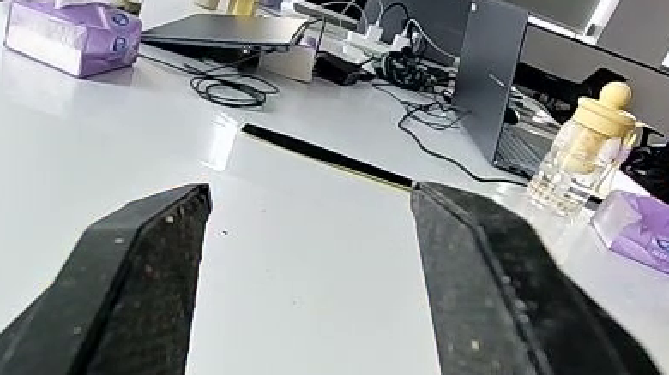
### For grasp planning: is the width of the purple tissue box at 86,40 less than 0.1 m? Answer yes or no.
Yes.

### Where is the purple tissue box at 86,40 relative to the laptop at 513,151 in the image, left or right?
left

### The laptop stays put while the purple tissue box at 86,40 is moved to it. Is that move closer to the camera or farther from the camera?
farther

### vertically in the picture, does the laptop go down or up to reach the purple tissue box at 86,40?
up

